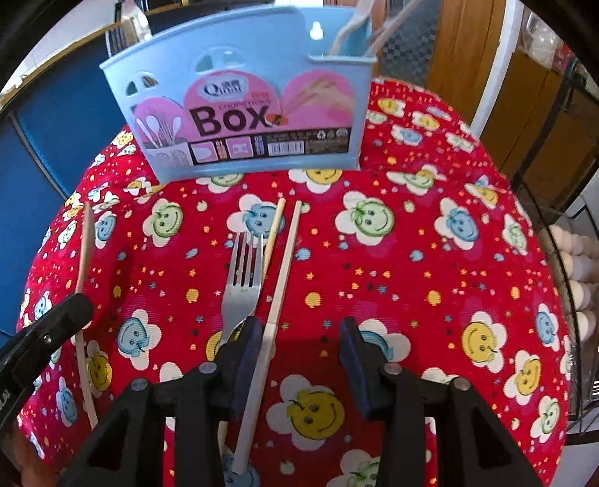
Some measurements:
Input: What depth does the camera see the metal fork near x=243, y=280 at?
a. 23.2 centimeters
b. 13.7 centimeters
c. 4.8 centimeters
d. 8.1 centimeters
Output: b
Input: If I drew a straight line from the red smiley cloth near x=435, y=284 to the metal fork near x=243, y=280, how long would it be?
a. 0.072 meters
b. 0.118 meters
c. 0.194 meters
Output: b
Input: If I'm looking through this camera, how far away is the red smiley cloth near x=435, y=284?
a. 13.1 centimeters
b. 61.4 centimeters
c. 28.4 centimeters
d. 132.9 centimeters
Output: a
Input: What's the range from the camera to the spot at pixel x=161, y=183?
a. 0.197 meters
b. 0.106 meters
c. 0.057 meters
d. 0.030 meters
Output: a
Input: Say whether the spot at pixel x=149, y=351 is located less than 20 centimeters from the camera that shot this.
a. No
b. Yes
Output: b
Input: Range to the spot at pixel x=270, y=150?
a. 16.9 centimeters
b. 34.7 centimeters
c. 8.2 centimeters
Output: a
